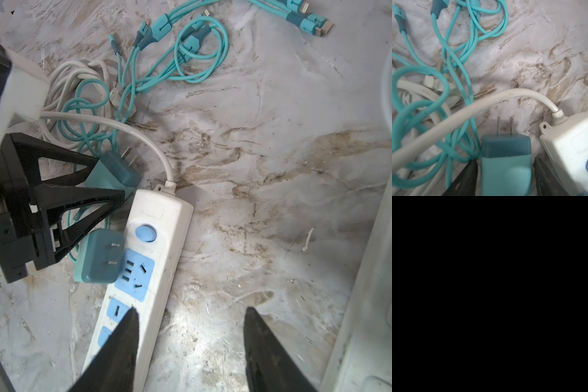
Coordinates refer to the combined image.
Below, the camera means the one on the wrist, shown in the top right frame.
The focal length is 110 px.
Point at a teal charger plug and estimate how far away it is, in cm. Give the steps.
Location: (505, 162)
Edge pixels: (481, 156), (531, 156)
Apparent size = 531 - 481 = 50 px
Real size: about 3.8 cm
Distance from the camera = focal length * real size / apparent size = 110 * 3.8 / 50 = 8.4 cm
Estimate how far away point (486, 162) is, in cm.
7.9
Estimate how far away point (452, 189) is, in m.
0.062
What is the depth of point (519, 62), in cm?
12.9
